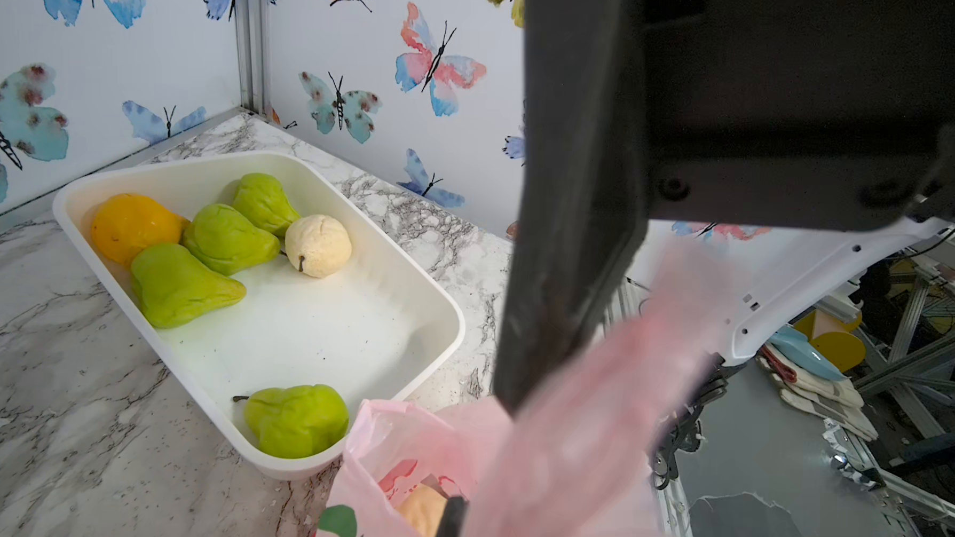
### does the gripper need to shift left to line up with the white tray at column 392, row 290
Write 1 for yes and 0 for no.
1

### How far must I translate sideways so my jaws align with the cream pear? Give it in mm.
left by 168

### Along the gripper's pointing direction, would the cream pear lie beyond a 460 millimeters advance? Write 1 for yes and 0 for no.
0

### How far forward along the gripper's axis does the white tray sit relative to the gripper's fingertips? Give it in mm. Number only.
352

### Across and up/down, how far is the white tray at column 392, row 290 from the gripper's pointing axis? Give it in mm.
left by 92 / down by 100

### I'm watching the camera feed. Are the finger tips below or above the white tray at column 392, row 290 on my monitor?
below

